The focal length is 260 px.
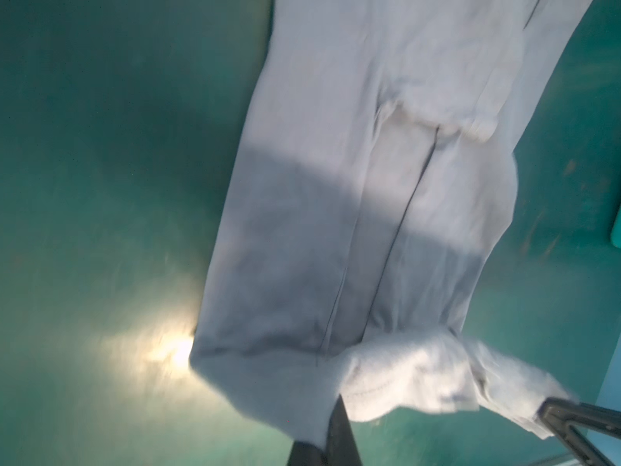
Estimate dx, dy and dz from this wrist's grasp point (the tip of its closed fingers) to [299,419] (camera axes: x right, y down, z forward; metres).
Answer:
(-0.007, -0.001, -0.013)

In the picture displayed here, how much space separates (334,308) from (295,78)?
0.541 ft

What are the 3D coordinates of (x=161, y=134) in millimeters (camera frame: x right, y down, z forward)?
(-91, -56, 166)

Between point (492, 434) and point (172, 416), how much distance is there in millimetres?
415

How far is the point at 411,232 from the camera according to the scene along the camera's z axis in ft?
0.768

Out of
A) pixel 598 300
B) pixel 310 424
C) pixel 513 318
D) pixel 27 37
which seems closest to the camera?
pixel 310 424

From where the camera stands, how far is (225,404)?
0.678 ft

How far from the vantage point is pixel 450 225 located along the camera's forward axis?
0.246 meters

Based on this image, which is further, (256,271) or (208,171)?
(256,271)

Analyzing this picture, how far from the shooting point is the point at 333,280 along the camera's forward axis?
218 millimetres

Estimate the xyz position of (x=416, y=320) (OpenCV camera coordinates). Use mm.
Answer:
(105, 82, 250)

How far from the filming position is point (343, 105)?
7.66 inches

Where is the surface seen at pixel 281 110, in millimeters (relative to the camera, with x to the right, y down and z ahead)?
(-19, -76, 180)

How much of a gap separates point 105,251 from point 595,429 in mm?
331

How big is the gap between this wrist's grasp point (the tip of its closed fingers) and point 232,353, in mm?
126

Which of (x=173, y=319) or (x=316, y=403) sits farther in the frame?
(x=173, y=319)

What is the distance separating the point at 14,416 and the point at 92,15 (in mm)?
223

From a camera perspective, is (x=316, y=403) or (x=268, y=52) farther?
(x=268, y=52)

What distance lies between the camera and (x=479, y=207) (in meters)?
0.254

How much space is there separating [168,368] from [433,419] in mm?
296

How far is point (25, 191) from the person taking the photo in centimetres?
15.0

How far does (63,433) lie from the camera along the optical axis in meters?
0.173

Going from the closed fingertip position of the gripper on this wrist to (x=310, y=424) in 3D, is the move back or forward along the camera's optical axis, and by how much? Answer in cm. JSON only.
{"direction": "back", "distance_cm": 1.9}

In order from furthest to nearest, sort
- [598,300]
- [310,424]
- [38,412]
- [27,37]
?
[598,300] → [38,412] → [27,37] → [310,424]

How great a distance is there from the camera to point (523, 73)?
25.1 centimetres

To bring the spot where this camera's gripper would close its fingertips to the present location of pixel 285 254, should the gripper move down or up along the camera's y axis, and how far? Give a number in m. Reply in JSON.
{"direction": "up", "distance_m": 0.038}

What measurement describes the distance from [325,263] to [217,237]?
0.085 metres
